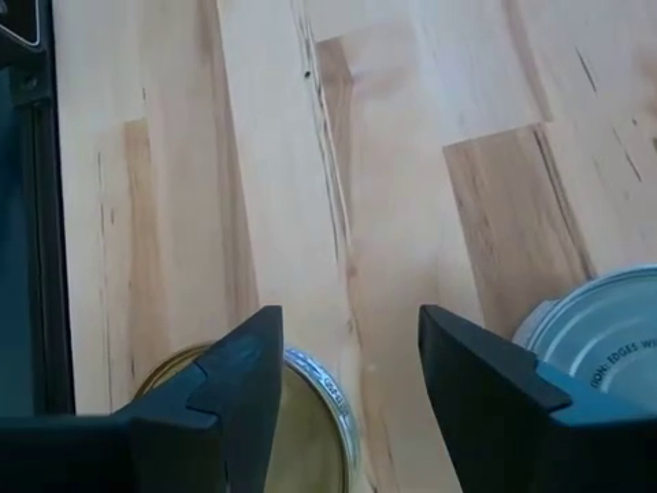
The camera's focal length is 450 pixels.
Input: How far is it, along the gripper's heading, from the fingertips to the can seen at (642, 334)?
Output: About 2.0 cm, forward only.
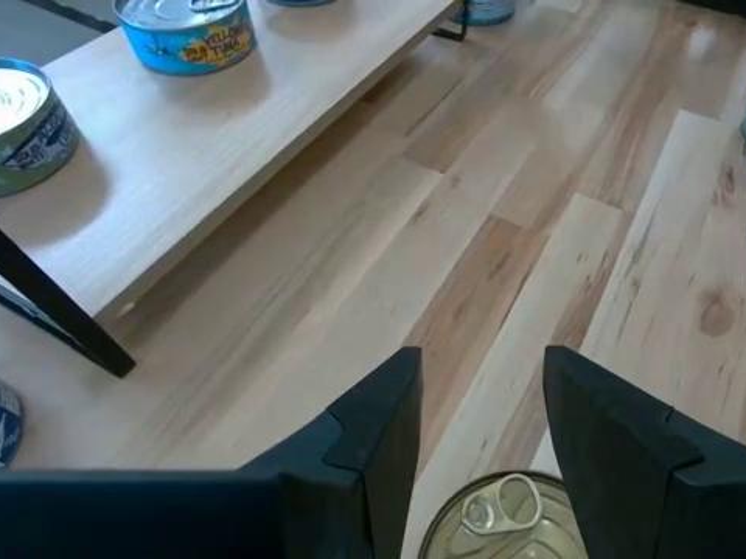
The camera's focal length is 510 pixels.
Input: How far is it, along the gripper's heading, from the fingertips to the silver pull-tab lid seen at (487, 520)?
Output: About 5.9 cm, forward only.
